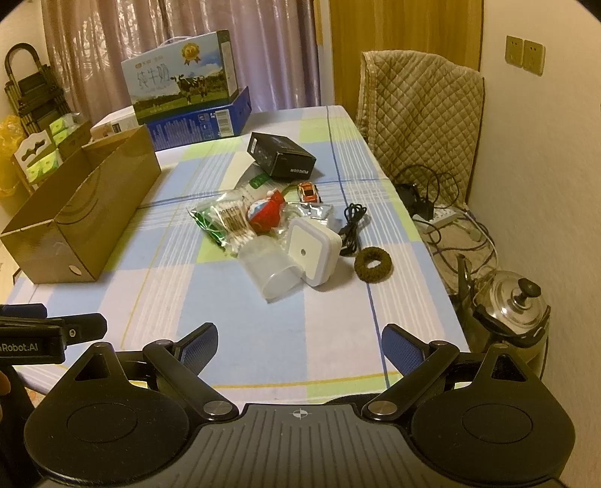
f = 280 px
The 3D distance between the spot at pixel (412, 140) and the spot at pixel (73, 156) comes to 961 mm.
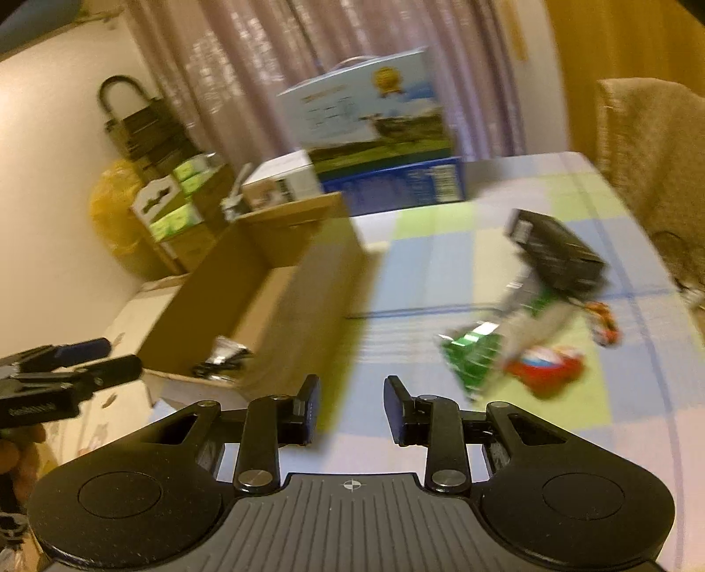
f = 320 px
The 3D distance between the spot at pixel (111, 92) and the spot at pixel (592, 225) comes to 2318 mm.
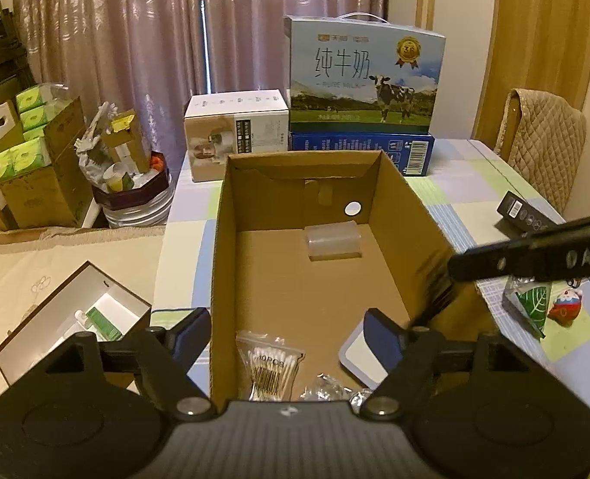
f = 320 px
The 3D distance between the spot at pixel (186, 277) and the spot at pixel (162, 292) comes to 38 mm.
